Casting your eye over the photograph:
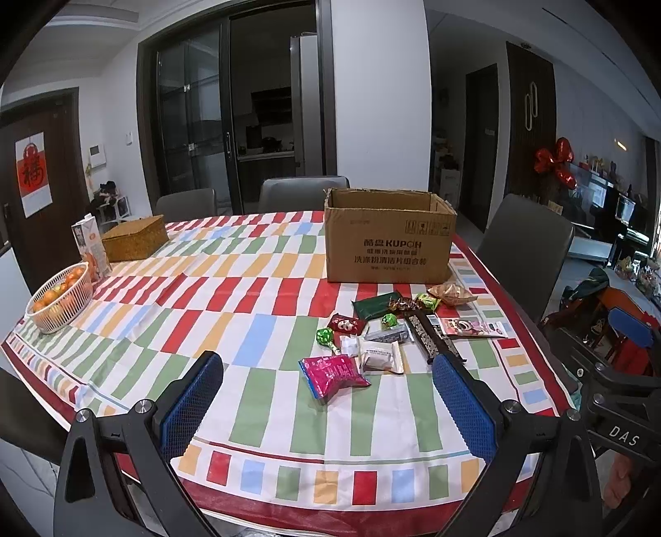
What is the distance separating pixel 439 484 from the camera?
0.554 ft

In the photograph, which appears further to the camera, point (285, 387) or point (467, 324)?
point (467, 324)

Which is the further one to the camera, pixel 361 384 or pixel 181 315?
pixel 181 315

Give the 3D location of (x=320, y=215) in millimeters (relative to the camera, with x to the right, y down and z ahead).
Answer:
(-21, -217, 826)

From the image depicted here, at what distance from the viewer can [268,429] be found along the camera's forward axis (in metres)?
0.240

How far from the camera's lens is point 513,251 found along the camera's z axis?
28.60 inches

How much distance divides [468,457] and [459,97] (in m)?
4.077

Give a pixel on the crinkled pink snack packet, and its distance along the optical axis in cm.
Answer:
(332,375), 27.1 cm

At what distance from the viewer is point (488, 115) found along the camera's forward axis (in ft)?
6.732

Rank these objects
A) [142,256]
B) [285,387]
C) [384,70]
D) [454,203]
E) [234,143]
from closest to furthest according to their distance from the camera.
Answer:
[285,387]
[142,256]
[384,70]
[234,143]
[454,203]

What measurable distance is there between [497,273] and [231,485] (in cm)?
100.0

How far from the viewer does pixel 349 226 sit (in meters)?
0.414

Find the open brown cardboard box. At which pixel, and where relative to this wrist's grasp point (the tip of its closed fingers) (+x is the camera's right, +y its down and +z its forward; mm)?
(388, 243), offset (105, -98, 294)

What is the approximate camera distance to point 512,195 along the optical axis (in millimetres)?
736

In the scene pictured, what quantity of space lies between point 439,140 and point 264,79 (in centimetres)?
283.2

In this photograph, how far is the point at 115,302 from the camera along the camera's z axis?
444 millimetres

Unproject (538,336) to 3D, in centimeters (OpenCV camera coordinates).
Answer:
(36.1, 9.5, 31.6)

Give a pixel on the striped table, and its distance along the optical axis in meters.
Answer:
(264,396), 0.280 meters

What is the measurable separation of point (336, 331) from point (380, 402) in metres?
0.133

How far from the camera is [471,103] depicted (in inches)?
92.41
